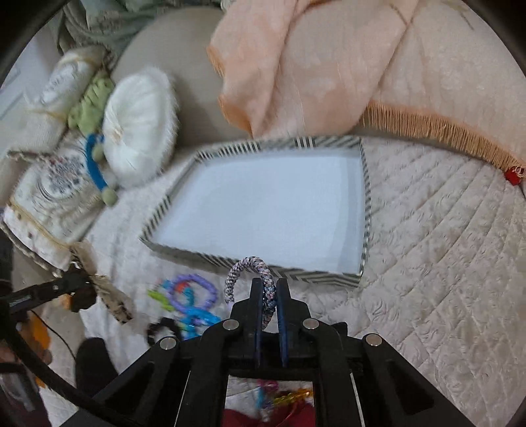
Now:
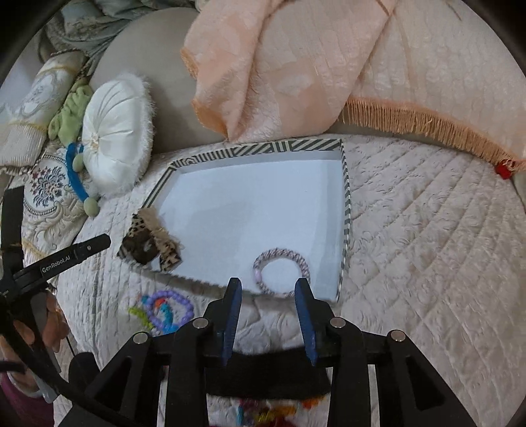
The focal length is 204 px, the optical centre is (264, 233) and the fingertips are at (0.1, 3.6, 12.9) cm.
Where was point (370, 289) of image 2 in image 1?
[388, 277]
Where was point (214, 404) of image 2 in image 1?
[234, 387]
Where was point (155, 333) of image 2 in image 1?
[177, 317]
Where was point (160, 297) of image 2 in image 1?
[183, 281]
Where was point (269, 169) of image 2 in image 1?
[293, 163]
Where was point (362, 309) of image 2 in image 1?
[381, 296]
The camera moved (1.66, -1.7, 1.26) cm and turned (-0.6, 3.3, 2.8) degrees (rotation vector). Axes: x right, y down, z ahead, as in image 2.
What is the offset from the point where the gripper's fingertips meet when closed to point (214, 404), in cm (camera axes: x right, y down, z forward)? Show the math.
Same point in image 1: (234, 387)
Lens distortion: too large to triangulate
Depth by eye ≈ 14.4 cm
Right of the camera ≈ -4.9 cm
Down from the camera ≈ 17.0 cm
Offset = (right, down, depth) − fingertips = (-4.9, 17.0, 14.4) − (0.1, 3.6, 12.9) = (-5.0, 13.4, 1.5) cm
Between the fingers? no
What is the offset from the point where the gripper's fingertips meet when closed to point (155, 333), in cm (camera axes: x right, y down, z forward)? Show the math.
Same point in image 1: (177, 317)
Lens distortion: too large to triangulate
Depth by eye ≈ 20.3 cm
Right of the camera ≈ -13.4 cm
Down from the camera ≈ 12.4 cm
Offset = (right, down, depth) − fingertips = (-13.4, 12.4, 20.3) − (0.1, 3.6, 12.9) = (-13.5, 8.8, 7.4) cm
Between the fingers? no
